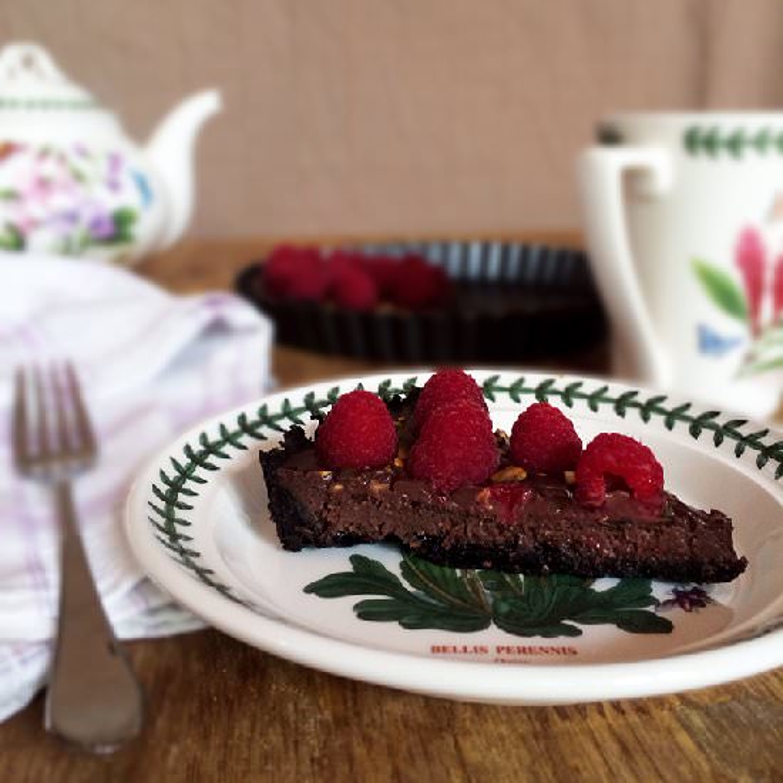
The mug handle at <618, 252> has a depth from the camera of 461 mm.
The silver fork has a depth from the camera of 296 mm.
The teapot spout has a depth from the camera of 630 mm.
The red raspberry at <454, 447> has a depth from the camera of 334 mm.
